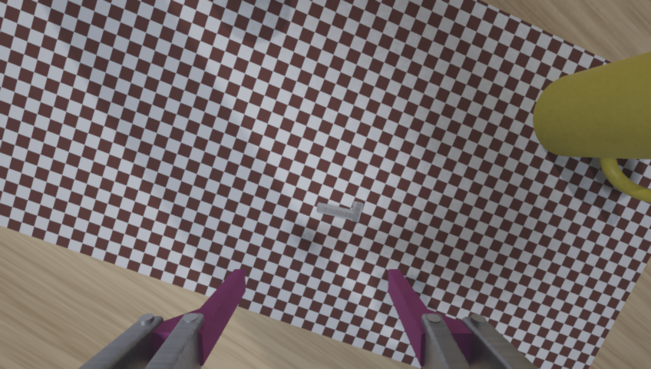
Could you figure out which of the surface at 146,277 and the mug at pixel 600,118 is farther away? the surface at 146,277
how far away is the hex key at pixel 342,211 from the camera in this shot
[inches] 9.1 in
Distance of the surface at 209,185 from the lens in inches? 9.2 in
